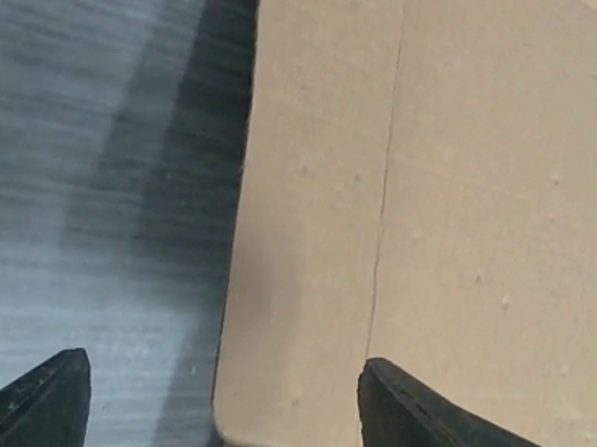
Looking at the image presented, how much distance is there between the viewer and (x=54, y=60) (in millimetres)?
169

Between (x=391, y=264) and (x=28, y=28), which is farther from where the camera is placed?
(x=391, y=264)

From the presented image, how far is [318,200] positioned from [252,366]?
0.050 meters

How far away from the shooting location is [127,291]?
0.653ft

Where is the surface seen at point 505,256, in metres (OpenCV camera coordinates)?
(0.073, 0.012, 0.238)

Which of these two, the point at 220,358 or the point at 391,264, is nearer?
the point at 220,358

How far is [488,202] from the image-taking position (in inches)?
9.19

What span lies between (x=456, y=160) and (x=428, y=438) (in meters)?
0.142

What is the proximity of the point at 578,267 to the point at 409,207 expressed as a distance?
0.100 m

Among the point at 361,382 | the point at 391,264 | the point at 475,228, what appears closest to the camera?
the point at 361,382

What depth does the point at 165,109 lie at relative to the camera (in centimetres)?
19.0

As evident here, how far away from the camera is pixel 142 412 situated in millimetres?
215

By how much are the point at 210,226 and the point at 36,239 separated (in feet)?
0.185

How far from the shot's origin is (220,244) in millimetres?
214

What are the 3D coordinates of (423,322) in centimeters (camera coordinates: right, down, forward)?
(4.0, 3.2, 20.9)

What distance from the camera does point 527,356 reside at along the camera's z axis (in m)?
0.245

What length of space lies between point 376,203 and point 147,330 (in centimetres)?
8.5

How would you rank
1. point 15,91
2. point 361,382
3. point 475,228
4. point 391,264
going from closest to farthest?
point 361,382 → point 15,91 → point 391,264 → point 475,228

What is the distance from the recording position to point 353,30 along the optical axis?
7.65 inches

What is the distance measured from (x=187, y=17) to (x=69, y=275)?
8.3 cm

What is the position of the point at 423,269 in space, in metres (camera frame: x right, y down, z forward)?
(0.040, 0.015, 0.210)

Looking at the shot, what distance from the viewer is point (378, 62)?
20.1cm

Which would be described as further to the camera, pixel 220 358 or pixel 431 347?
pixel 431 347
